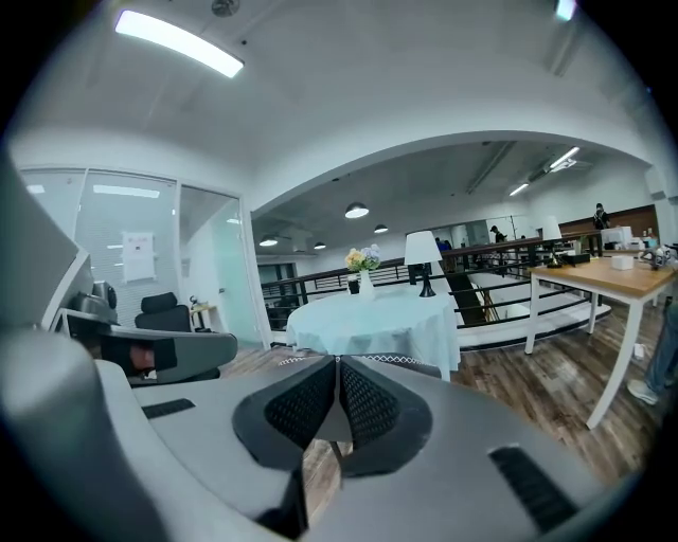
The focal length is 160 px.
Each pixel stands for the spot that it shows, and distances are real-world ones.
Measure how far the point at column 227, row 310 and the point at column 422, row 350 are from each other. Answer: 9.7 ft
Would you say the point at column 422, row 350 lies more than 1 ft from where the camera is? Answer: yes
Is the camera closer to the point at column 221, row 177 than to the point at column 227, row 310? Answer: yes
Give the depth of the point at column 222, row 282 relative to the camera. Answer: 7.8 ft
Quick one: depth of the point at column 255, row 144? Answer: 7.1 ft
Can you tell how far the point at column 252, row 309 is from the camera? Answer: 7.0 ft
